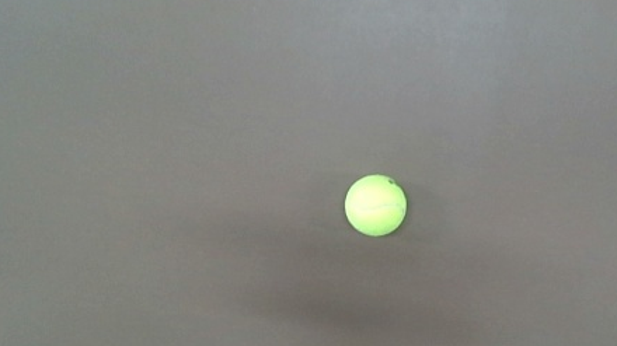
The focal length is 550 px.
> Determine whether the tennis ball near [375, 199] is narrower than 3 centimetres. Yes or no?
No.
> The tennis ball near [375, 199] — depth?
Around 57.2 centimetres.
